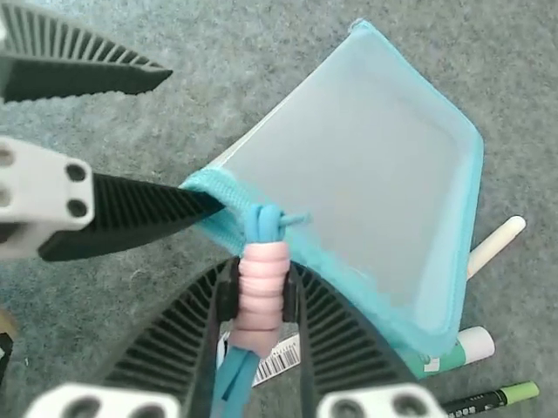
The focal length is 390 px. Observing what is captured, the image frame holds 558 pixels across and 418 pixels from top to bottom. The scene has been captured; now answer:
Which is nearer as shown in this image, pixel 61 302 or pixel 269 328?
pixel 269 328

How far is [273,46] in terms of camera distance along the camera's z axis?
29.6 centimetres

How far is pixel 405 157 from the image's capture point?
25.7cm

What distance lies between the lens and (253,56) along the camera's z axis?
292 mm

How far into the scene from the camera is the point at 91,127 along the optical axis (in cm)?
26.8

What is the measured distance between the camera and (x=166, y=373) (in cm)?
8.2

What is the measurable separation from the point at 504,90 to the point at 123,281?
31.9 centimetres

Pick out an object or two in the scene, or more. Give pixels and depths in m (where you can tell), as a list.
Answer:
- teal cord [262,223]
- barcode label [279,360]: 0.233 m

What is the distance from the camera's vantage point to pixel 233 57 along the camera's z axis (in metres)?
0.290

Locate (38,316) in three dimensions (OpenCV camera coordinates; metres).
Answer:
(-0.150, 0.065, 0.238)

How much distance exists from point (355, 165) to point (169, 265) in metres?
0.133

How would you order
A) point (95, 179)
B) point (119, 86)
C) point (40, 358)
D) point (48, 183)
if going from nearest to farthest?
point (48, 183) → point (95, 179) → point (119, 86) → point (40, 358)

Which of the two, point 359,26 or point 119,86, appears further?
point 359,26

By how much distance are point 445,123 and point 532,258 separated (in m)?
0.115

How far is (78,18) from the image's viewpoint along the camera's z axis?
0.282 metres

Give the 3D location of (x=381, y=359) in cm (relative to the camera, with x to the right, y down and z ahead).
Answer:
(2.1, 3.3, 8.8)

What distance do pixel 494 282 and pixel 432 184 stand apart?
8.5cm

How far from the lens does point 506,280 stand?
0.907ft
